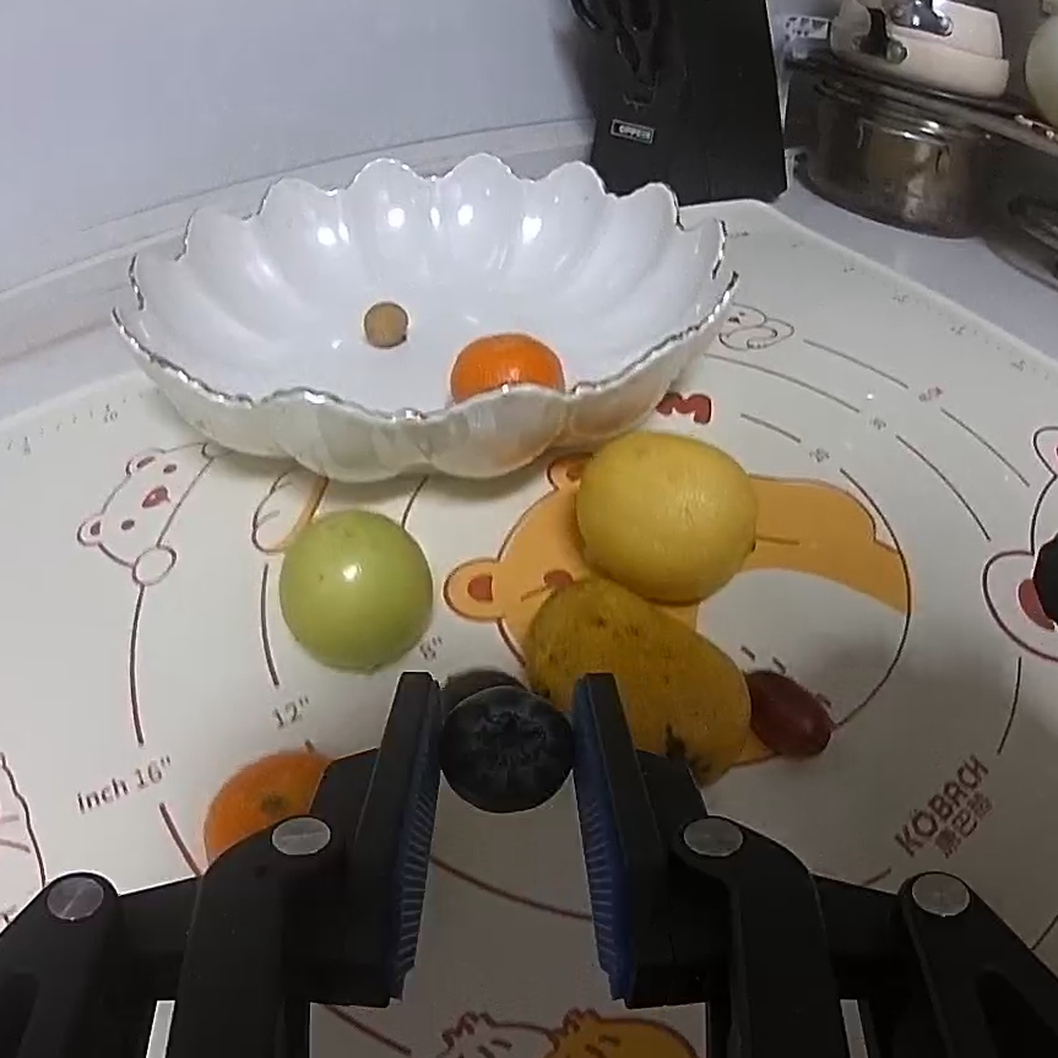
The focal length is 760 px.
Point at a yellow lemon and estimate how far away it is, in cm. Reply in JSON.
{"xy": [665, 515], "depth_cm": 22.7}
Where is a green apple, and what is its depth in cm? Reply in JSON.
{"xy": [356, 589], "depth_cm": 21.4}
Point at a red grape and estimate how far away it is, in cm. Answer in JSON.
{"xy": [791, 715], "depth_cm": 20.0}
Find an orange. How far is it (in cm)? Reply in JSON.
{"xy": [264, 797], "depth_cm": 15.9}
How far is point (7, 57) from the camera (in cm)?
31.4
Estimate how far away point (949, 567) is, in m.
0.262
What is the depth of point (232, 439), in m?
0.271
